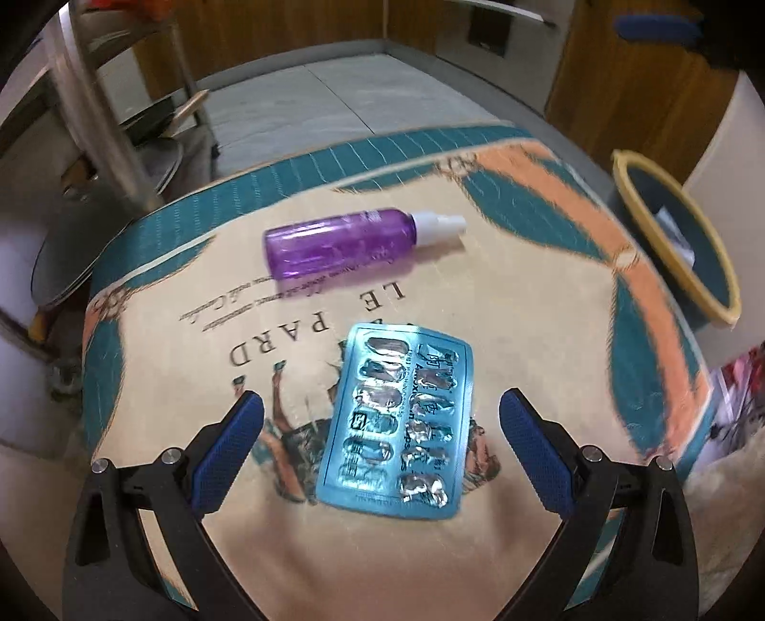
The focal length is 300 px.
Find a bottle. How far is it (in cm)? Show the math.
Location: (352, 240)
Edges: (360, 212), (369, 262)
Size in pixels = √((369 − 360)² + (262 − 212)²) = 51 px
Actual size ≈ 3.0 cm
Depth = focal length × actual size ÷ size in pixels = 300 × 3.0 ÷ 51 = 17.6 cm
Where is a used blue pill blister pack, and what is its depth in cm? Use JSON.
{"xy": [397, 443], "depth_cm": 12.9}
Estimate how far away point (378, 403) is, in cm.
13.8
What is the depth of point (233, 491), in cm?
12.0
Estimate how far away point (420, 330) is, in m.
0.157
